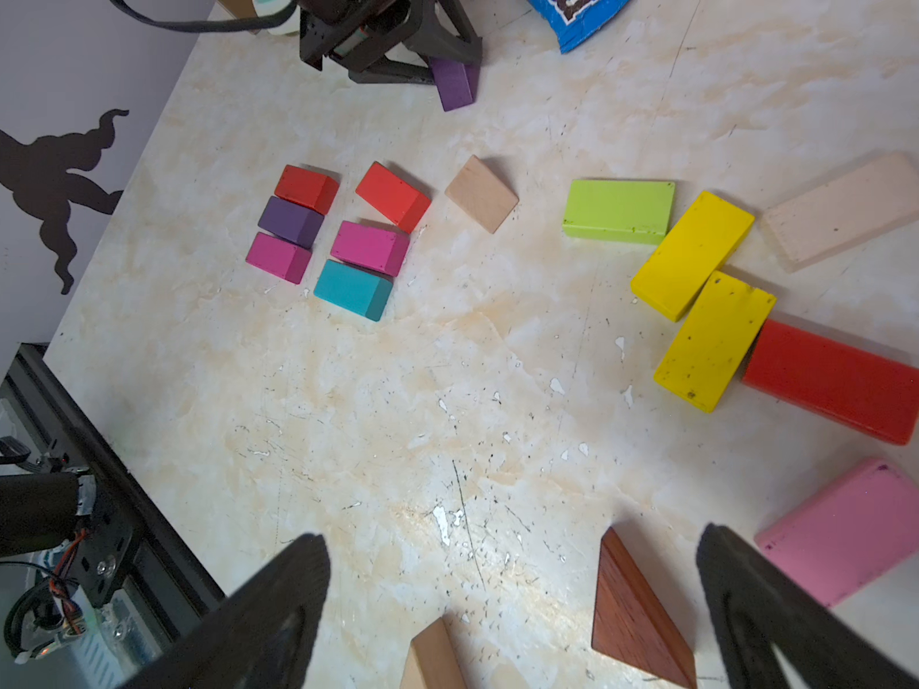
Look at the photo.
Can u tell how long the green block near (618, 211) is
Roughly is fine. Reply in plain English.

6cm or so.

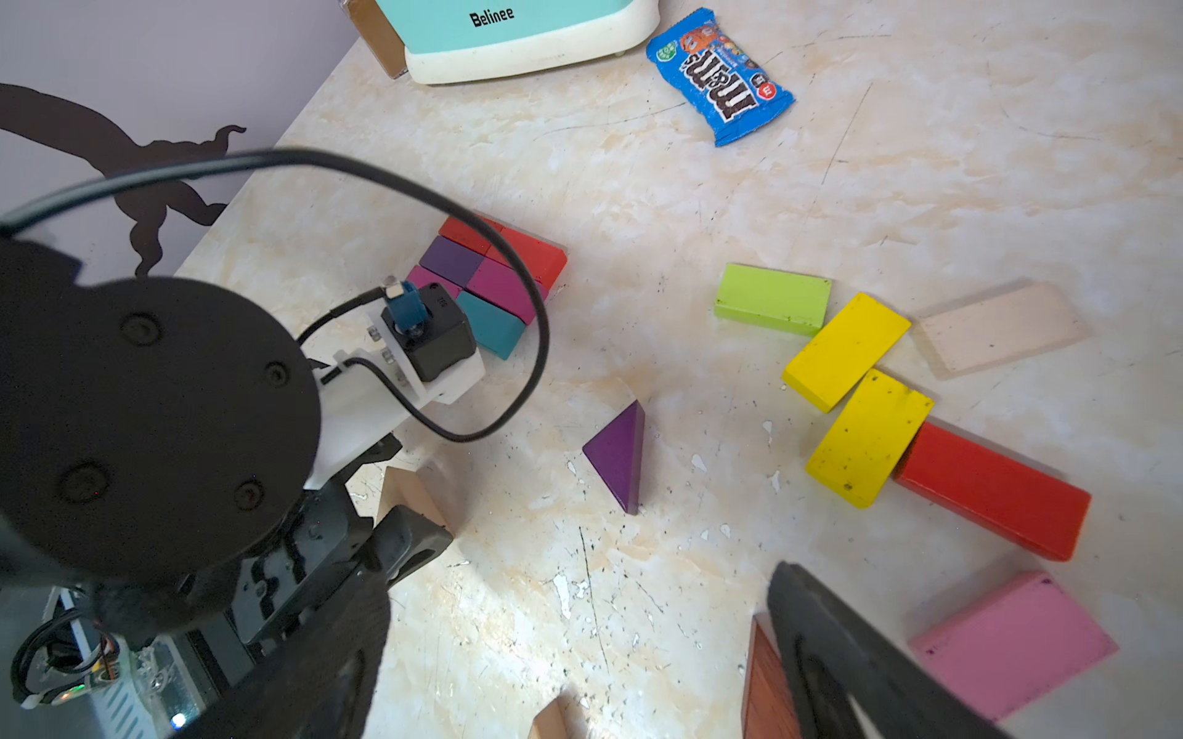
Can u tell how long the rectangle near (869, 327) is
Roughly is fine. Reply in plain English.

6cm or so.

